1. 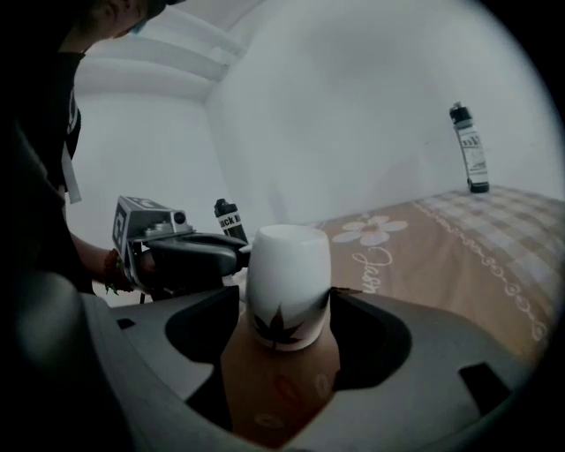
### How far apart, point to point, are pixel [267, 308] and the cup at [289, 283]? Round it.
2 cm

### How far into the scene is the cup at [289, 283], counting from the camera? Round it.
7 cm

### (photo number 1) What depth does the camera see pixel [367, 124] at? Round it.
36 cm

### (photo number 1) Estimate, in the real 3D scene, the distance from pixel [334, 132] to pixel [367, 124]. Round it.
12 cm

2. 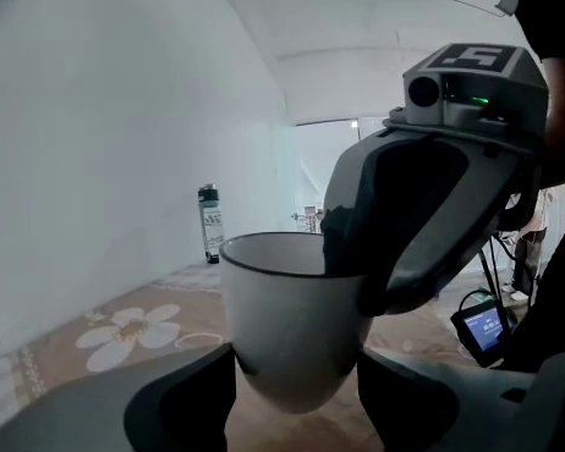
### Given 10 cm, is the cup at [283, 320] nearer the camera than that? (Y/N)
Y

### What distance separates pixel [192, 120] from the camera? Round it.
67 cm

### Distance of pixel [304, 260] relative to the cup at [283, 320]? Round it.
5 cm

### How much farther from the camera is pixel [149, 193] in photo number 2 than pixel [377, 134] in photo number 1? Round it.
13 cm

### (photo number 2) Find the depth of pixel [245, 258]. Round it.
10 cm

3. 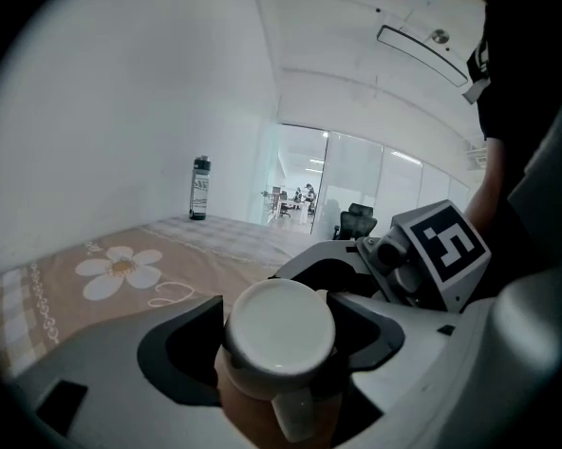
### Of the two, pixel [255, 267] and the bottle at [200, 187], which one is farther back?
the bottle at [200, 187]

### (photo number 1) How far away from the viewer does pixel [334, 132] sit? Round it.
43 cm

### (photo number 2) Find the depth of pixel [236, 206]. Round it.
98 cm

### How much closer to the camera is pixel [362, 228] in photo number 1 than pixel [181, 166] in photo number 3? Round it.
19 cm

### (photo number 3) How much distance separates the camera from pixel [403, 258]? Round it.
9 cm

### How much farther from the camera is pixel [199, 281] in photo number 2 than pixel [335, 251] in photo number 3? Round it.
29 cm

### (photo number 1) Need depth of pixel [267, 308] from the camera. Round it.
7 cm

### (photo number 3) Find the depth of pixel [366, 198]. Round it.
276 cm

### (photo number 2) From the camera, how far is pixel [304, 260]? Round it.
10 cm

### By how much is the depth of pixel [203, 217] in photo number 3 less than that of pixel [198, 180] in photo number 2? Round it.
14 cm

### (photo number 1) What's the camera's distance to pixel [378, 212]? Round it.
38 cm

